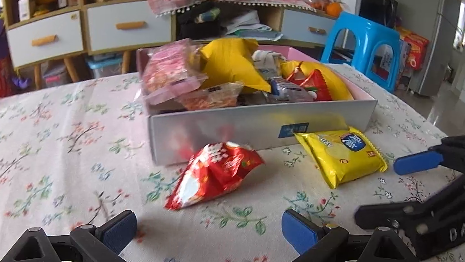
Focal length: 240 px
Suppose the yellow cracker pack and a cup placed at the exact middle of the image trade positions. Which way does the yellow cracker pack travel, right or left?
Left.

Suppose the image were accidentally flipped left-to-right. On which side of centre would the yellow cracker pack then be, right or left?
Left.

